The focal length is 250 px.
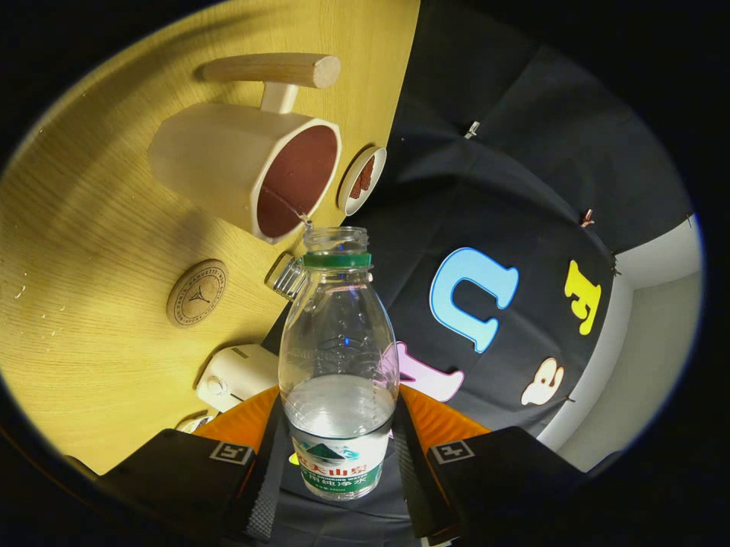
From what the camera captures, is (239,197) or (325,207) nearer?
(239,197)

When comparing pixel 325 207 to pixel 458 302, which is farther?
pixel 458 302

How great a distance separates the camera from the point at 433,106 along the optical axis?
72.1cm

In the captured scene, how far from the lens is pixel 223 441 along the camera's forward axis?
0.200 ft

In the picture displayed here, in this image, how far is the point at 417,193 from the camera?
80.9cm

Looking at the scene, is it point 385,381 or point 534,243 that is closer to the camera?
point 385,381

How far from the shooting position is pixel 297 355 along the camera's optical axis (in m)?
0.10

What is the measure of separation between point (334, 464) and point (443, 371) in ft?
2.27

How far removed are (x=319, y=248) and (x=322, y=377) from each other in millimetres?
64

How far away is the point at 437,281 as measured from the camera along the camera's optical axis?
29.32 inches

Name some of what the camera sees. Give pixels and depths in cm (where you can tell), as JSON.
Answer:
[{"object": "bottle cap", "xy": [288, 277], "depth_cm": 41.5}, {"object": "small dish", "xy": [362, 181]}, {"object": "cream cup", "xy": [244, 166], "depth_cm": 7.8}, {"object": "yellow wooden table", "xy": [93, 220]}, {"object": "round wooden coaster", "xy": [196, 292], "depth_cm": 24.2}, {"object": "clear plastic bottle", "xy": [338, 358]}]

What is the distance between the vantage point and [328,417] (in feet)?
0.30

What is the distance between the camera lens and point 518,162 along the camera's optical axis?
2.555 feet

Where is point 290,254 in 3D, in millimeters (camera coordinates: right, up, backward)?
(-132, 39, -427)

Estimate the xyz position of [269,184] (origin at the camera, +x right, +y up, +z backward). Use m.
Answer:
(-0.059, 0.065, -0.140)

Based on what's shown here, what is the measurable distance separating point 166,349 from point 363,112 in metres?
0.54

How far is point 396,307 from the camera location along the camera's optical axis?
2.356 ft

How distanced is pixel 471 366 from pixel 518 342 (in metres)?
0.22
